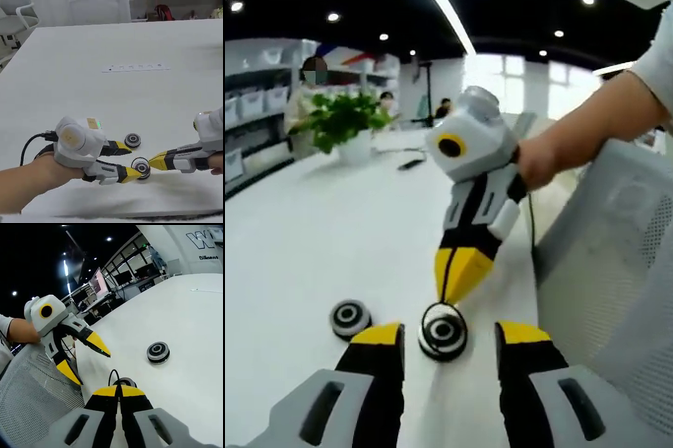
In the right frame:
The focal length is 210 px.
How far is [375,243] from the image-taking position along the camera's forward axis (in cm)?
29.7

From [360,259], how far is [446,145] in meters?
0.187

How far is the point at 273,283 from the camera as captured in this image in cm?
21.1

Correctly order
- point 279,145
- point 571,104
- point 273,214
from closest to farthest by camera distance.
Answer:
point 273,214
point 279,145
point 571,104

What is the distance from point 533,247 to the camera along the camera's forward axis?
0.975 feet

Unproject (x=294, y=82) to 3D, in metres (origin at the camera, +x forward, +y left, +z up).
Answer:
(1.421, 1.687, 1.570)

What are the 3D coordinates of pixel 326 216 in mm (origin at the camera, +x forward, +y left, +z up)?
(375, 250, 17)

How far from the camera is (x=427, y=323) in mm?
165

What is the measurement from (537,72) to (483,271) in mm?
5557

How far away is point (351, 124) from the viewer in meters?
0.624

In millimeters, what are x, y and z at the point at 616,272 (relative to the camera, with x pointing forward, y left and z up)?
(149, -160, -45)

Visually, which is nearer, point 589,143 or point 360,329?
point 360,329

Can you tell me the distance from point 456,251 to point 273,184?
0.891 meters

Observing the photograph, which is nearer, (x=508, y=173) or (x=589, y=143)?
(x=508, y=173)

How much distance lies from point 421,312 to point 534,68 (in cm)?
561.5

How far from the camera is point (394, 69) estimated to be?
352.8cm

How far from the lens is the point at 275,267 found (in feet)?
0.781

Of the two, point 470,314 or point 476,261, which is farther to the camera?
point 470,314

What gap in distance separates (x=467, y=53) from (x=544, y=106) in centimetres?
225.6

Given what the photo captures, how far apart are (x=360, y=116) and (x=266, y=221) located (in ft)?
1.542

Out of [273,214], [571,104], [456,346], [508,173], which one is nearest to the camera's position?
[456,346]

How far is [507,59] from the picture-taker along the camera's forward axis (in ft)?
12.325

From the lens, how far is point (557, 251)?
249 millimetres
